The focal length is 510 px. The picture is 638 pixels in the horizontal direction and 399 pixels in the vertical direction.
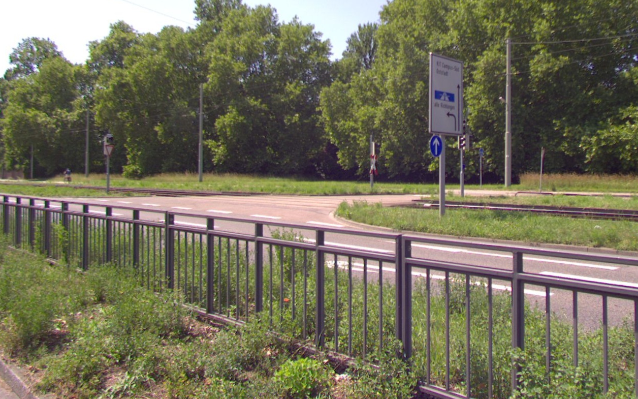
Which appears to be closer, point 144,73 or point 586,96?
point 586,96

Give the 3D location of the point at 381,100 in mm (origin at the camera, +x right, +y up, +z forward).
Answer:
(7251, 11129, 57555)

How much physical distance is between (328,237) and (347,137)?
132ft

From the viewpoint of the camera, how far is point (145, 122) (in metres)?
69.5

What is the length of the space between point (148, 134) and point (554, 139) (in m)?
51.9

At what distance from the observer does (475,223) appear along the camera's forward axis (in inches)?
486

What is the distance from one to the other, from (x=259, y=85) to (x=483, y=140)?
33.3 metres

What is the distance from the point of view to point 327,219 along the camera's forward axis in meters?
16.9

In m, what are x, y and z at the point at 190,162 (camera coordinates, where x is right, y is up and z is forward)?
(-16.85, 4.77, 68.90)

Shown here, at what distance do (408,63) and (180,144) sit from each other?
3360 cm

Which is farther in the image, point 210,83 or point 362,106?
point 210,83

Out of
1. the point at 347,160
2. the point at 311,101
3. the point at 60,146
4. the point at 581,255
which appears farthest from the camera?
the point at 60,146

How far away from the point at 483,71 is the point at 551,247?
110 feet

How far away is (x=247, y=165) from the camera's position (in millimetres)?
65246

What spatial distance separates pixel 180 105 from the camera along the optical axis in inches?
2631

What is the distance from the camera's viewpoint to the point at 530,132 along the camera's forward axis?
41.1 m

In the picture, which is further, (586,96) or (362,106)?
(362,106)

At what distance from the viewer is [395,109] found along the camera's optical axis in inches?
1850

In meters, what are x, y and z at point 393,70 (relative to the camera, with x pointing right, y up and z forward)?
(8.07, 13.56, 53.51)

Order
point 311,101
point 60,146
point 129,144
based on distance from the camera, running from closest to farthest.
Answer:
point 311,101, point 129,144, point 60,146

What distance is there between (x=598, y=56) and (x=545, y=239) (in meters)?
37.2

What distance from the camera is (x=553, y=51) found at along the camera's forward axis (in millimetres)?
39578

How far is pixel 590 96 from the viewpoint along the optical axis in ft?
126
